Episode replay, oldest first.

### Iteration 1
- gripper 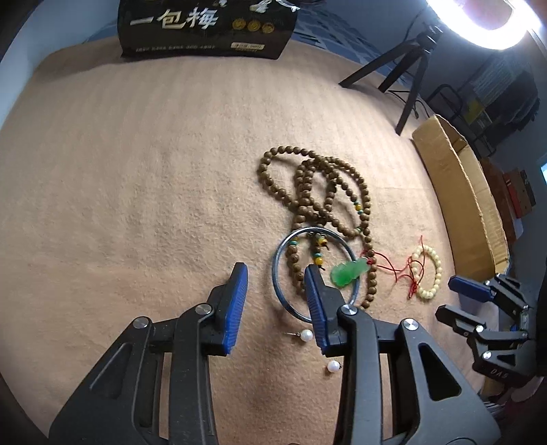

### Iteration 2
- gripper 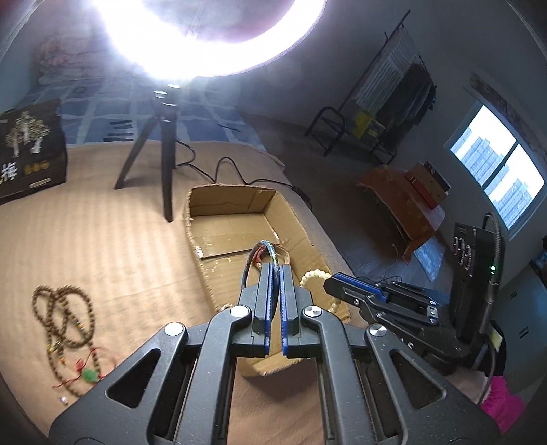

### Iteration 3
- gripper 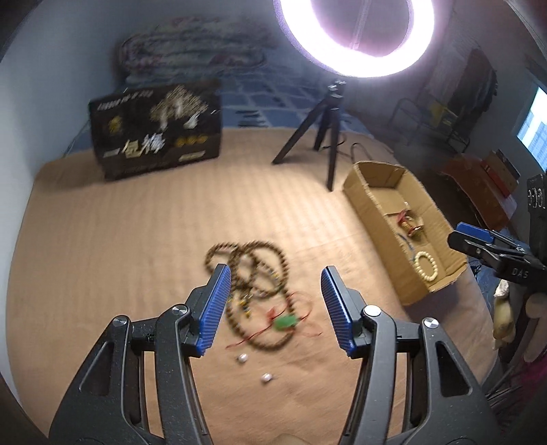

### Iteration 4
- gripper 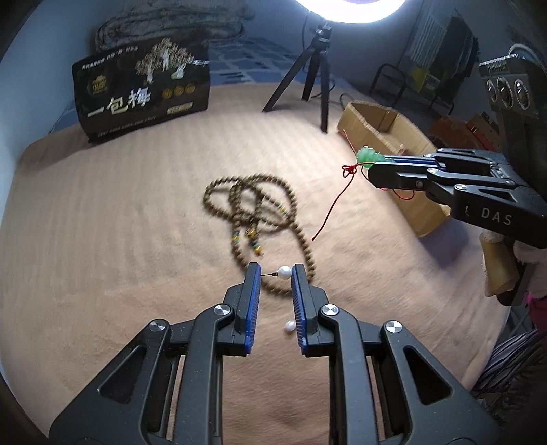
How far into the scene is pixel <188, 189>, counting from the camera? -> Depth: 23.1 centimetres.
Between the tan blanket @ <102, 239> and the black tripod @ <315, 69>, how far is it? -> Approximately 44.5 centimetres.
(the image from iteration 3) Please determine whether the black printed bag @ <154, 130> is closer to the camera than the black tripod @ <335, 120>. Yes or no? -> Yes
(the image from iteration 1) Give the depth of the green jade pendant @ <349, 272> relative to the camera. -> 14.7 centimetres.
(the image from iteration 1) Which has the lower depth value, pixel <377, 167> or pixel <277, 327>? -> Pixel <277, 327> is closer to the camera.
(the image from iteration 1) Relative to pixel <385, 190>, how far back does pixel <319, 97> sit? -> That's about 3.2 centimetres.
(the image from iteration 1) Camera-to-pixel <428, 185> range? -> It's about 24.2 centimetres away.
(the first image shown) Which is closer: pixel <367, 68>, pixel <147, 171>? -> It looks like pixel <147, 171> is nearer.
